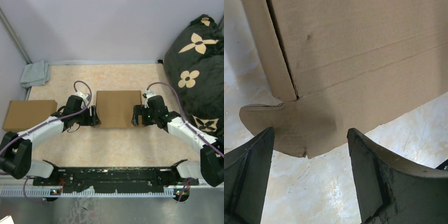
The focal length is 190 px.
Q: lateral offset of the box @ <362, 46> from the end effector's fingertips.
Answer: 3.9 cm right
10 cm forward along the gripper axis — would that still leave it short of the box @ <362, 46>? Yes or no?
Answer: no
